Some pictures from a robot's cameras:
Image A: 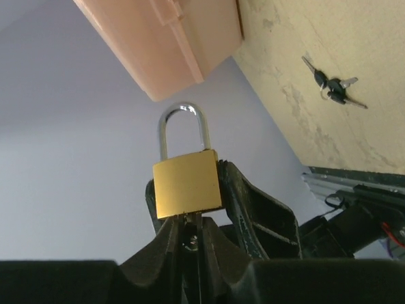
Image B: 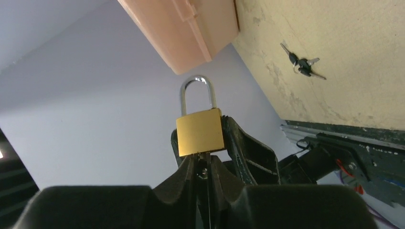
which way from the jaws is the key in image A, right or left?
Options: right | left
right
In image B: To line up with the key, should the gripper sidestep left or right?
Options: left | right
right
